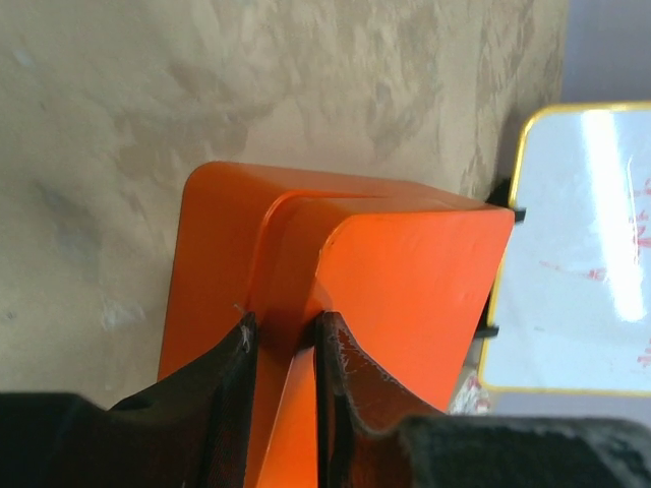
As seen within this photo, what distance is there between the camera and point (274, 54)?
0.611ft

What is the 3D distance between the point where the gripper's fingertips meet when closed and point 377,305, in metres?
0.038

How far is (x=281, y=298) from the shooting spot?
13.9cm

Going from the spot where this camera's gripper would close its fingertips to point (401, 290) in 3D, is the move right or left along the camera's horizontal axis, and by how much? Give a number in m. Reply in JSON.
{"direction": "right", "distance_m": 0.042}

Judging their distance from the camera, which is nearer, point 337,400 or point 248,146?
point 337,400

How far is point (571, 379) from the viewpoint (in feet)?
1.703

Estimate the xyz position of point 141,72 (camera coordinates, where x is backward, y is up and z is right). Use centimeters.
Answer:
(-14.9, 5.9, -6.3)

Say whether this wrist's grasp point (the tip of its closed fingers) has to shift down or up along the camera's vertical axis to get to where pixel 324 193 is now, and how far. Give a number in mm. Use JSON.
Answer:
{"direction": "up", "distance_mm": 45}

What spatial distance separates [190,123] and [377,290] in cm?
9.6

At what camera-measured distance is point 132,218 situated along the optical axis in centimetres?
16.4

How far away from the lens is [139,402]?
2.94 inches

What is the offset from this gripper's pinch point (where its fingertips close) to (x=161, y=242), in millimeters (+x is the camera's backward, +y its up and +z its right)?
(-29, 27, -57)

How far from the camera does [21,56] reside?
123mm

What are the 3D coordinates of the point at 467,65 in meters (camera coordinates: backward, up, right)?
(-0.309, 0.126, 0.100)

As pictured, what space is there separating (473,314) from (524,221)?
165 mm

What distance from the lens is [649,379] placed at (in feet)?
1.658

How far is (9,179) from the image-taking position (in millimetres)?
130

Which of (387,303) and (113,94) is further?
(387,303)

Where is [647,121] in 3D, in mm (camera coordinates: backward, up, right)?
(-359, 100, 264)

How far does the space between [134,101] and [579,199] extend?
1.281ft

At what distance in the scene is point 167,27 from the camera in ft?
0.492

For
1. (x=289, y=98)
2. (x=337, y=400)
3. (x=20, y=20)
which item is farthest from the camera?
(x=289, y=98)

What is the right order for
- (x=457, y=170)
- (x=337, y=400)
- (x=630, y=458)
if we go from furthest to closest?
(x=457, y=170)
(x=337, y=400)
(x=630, y=458)

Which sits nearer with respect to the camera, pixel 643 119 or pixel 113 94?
pixel 113 94

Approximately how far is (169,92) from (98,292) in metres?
0.080

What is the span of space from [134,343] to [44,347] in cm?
3.5

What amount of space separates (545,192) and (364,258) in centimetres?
31.9
